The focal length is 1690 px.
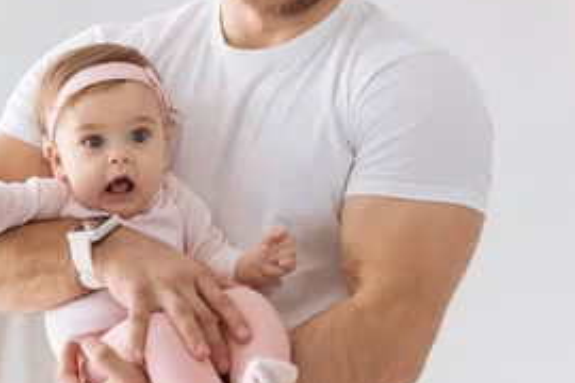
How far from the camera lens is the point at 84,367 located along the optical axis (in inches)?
70.4

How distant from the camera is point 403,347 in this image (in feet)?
5.67

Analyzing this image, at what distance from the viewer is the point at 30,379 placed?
14.8 ft

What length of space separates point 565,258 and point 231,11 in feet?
8.85

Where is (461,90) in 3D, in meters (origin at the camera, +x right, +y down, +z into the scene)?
(0.19, -0.11, 1.84)

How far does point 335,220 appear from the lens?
1835 millimetres

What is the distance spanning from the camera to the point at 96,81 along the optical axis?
186 centimetres

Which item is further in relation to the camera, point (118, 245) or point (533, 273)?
point (533, 273)

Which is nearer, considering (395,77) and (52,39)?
(395,77)

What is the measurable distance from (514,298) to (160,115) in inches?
109

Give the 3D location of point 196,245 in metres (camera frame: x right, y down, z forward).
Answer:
(-0.10, 0.06, 1.86)

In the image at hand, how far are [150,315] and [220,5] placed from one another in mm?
444

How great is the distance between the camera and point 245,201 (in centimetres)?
187

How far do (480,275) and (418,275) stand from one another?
280cm

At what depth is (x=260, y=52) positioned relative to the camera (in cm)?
191

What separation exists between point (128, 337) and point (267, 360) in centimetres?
18

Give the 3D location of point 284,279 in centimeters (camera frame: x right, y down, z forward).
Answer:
(0, 10, 184)

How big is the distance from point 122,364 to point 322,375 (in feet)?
0.66

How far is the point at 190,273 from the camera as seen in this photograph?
1.74 metres

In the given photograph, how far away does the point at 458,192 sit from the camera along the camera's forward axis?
1788 millimetres

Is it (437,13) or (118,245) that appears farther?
(437,13)
